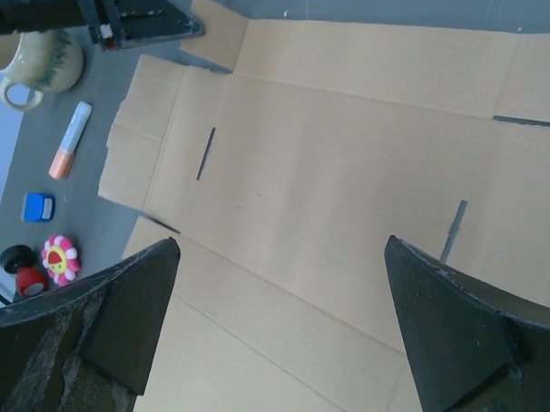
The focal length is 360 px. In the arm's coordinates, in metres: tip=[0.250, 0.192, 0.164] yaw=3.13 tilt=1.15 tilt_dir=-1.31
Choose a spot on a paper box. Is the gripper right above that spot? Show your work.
Paper box: at (346, 135)
Spot straight below the gripper: (381, 257)
Offset right in the picture ~ -0.024 m
Offset up in the picture ~ 0.103 m
Picture right, in the arm's axes = (cos(yaw), sin(yaw)) = (cos(3.13), sin(3.13)) = (-1.000, 0.012)
Picture up, in the arm's axes = (-sin(yaw), cos(yaw)) = (-0.012, -1.000)
Move = offset right * picture right + offset up * picture up = -0.024 * (-1.000, 0.012) + 0.103 * (-0.012, -1.000) = (0.023, -0.103) m
New position = tip + move = (0.250, 0.192) + (0.023, -0.103) = (0.273, 0.089) m
Distance to move = sqrt(0.023**2 + (-0.103)**2) = 0.106 m
Lined up (within 0.02 m)? 0.106 >= 0.02, so no
